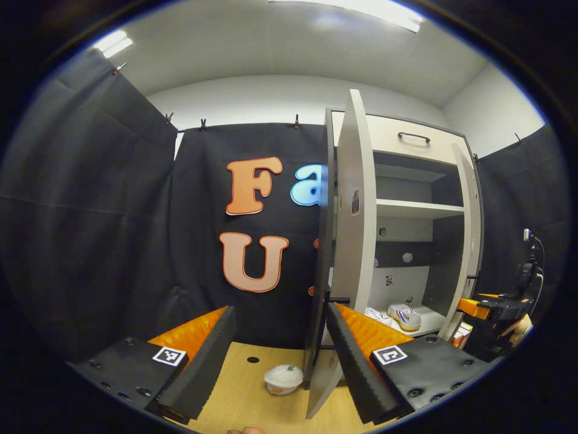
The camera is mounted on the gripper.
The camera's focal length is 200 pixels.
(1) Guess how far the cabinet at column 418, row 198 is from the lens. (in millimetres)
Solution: 686 mm, roughly.
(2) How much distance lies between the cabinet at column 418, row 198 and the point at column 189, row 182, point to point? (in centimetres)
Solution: Around 105.9 cm, point to point.
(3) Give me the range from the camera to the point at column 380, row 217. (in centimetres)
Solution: Looks like 68.2 cm.
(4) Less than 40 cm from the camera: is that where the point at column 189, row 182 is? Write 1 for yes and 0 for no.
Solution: 0
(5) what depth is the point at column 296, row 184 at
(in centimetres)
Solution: Roughly 84.8 cm from the viewpoint.
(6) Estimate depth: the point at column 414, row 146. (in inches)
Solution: It's 17.0 in away.
